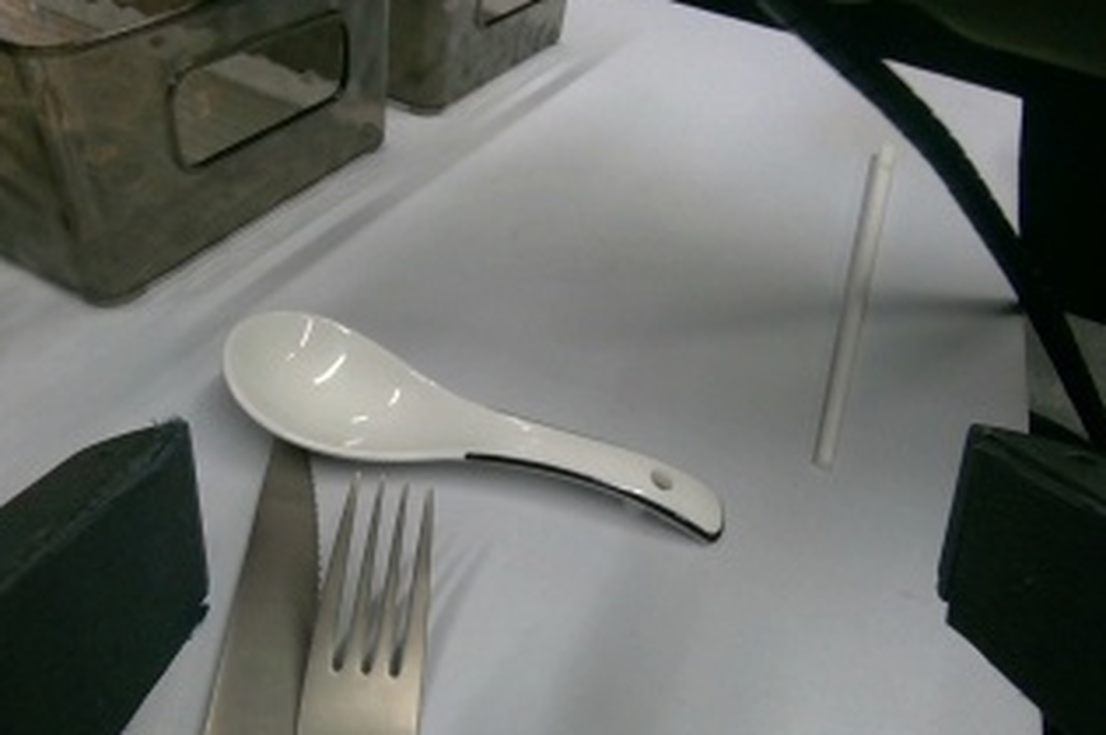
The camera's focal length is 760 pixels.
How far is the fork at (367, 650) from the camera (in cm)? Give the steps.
Actual size ≈ 2.4 cm
Edge pixels: (312, 643), (423, 657)
Size in the image = √((423 - 312)² + (657 - 643)²) = 112 px
Depth = focal length · actual size / size in the image = 760 · 2.4 / 112 = 16.3 cm
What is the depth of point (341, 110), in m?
0.285
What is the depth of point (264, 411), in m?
0.187
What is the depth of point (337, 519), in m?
0.187
